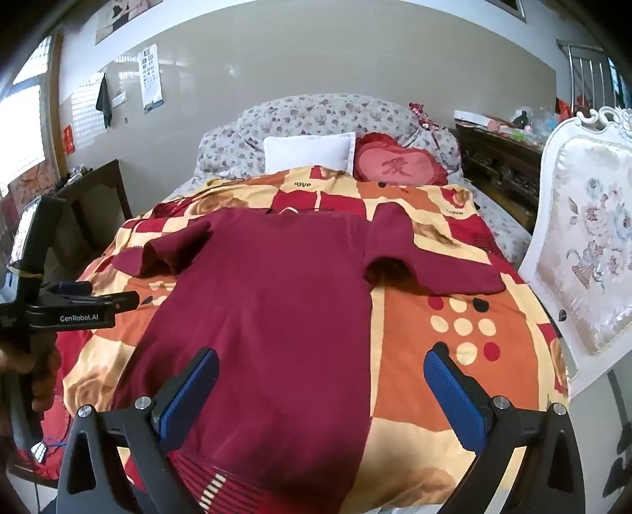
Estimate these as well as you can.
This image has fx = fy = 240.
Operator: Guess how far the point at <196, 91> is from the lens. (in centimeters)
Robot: About 103.3 centimeters.
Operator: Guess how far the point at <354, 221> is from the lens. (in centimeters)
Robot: About 48.9 centimeters.
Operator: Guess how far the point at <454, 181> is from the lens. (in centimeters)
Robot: About 95.5 centimeters.
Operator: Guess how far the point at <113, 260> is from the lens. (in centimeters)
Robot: About 43.9 centimeters.
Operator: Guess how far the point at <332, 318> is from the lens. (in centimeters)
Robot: About 33.6 centimeters.
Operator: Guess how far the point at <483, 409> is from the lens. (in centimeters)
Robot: About 5.9 centimeters.
